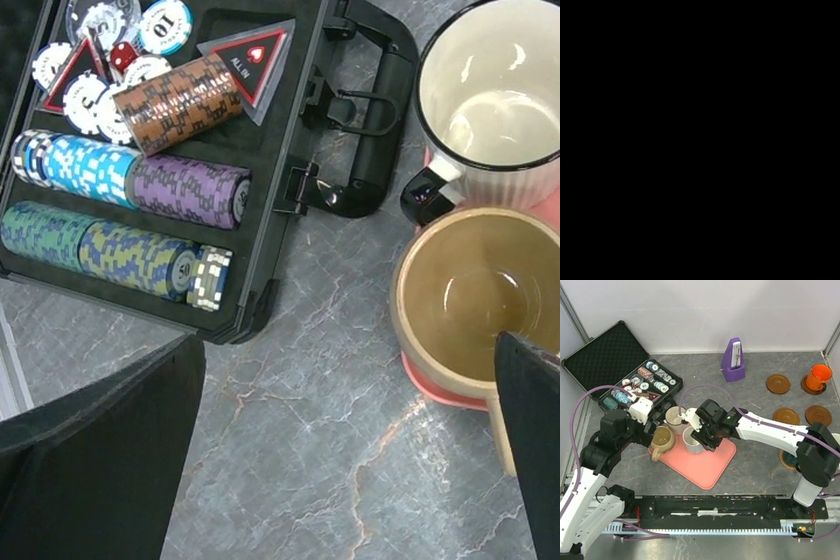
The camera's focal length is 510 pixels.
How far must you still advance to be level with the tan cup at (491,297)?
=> Estimated 11 cm.
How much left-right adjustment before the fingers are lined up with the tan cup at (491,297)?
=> About 9 cm right, I think.
